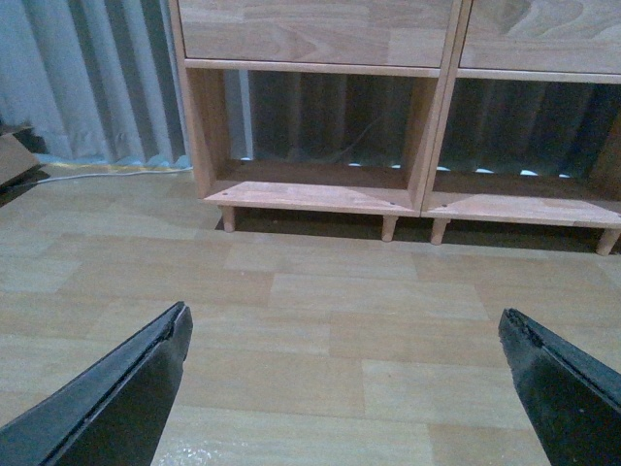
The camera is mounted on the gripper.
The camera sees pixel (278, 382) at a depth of 68.6 cm.
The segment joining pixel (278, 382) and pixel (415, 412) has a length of 23.8 cm.
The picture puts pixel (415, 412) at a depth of 64.3 cm.
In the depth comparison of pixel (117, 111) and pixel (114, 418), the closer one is pixel (114, 418).
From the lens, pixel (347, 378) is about 69.9 cm away.
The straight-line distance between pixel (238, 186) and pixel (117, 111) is 58.5 cm.
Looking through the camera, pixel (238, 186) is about 113.2 cm away.
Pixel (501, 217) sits 102.2 cm from the camera.
